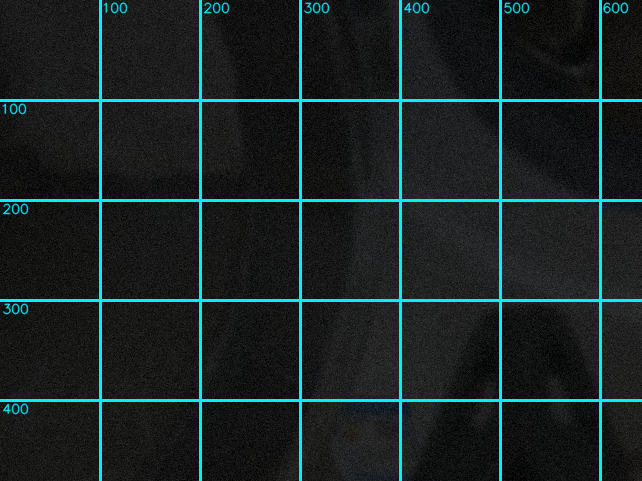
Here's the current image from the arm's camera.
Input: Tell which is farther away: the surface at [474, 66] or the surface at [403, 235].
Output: The surface at [403, 235]
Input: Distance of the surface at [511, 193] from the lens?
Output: 19 in
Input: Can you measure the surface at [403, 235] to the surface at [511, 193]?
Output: 3 in
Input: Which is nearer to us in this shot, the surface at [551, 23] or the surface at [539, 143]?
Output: The surface at [539, 143]
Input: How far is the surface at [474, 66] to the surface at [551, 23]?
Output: 16 in
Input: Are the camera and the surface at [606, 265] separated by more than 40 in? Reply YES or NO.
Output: NO
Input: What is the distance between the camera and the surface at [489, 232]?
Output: 20 in
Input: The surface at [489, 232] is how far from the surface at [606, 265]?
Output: 3 in
